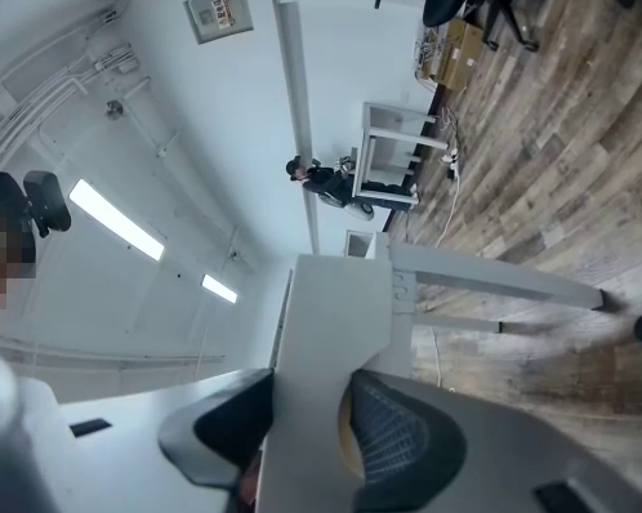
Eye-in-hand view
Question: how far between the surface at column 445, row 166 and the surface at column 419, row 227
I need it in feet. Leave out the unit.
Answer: 2.3

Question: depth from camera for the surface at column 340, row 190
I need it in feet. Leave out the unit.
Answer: 7.5

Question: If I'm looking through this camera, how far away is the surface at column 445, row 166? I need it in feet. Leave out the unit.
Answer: 4.9

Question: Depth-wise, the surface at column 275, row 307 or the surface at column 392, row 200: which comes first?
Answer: surface at column 392, row 200

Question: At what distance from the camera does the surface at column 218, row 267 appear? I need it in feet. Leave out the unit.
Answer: 12.6

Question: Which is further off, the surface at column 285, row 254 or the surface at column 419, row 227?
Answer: surface at column 285, row 254

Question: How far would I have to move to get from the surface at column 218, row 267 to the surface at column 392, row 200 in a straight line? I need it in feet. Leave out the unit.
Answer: 11.6

